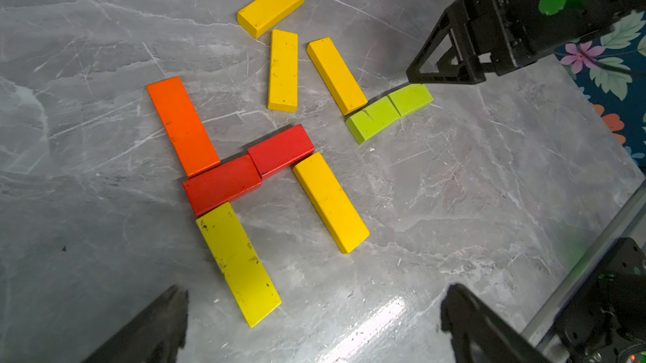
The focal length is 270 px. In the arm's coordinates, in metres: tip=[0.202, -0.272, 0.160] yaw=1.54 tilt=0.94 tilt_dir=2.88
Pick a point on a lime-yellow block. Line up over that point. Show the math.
Lime-yellow block: at (238, 263)
Going straight down, the gripper lands at: (271, 287)
Offset right in the picture ≈ -0.028 m
Offset up in the picture ≈ 0.017 m
Picture right, in the arm's axes = (cos(yaw), sin(yaw)) = (cos(1.54), sin(1.54)) = (0.031, 1.000)
Picture up, in the arm's axes = (-sin(yaw), cos(yaw)) = (-1.000, 0.031)
Move = offset right * picture right + offset up * picture up = -0.028 * (0.031, 1.000) + 0.017 * (-1.000, 0.031) = (-0.018, -0.027) m
New position = tip + move = (0.202, -0.272) + (-0.018, -0.027) = (0.184, -0.299) m
Distance to move = sqrt((-0.018)^2 + (-0.027)^2) = 0.032 m
Lined up before the move (within 0.02 m)? 0.032 >= 0.02, so no
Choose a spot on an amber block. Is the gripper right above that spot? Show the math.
Amber block: at (330, 202)
Going straight down, the gripper lands at: (271, 287)
Offset right in the picture ≈ 0.050 m
Offset up in the picture ≈ 0.069 m
Picture right, in the arm's axes = (cos(yaw), sin(yaw)) = (cos(1.54), sin(1.54)) = (0.031, 1.000)
Picture up, in the arm's axes = (-sin(yaw), cos(yaw)) = (-1.000, 0.031)
Move = offset right * picture right + offset up * picture up = 0.050 * (0.031, 1.000) + 0.069 * (-1.000, 0.031) = (-0.067, 0.052) m
New position = tip + move = (0.202, -0.272) + (-0.067, 0.052) = (0.135, -0.220) m
Distance to move = sqrt((-0.067)^2 + 0.052^2) = 0.085 m
Lined up (within 0.02 m)? 0.085 >= 0.02, so no
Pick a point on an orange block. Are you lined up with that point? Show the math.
Orange block: at (182, 126)
Going straight down, the gripper lands at: (271, 287)
Offset right in the picture ≈ -0.089 m
Offset up in the picture ≈ 0.121 m
Picture right, in the arm's axes = (cos(yaw), sin(yaw)) = (cos(1.54), sin(1.54)) = (0.031, 1.000)
Picture up, in the arm's axes = (-sin(yaw), cos(yaw)) = (-1.000, 0.031)
Move = offset right * picture right + offset up * picture up = -0.089 * (0.031, 1.000) + 0.121 * (-1.000, 0.031) = (-0.124, -0.085) m
New position = tip + move = (0.202, -0.272) + (-0.124, -0.085) = (0.078, -0.357) m
Distance to move = sqrt((-0.124)^2 + (-0.085)^2) = 0.150 m
Lined up (within 0.02 m)? 0.150 >= 0.02, so no
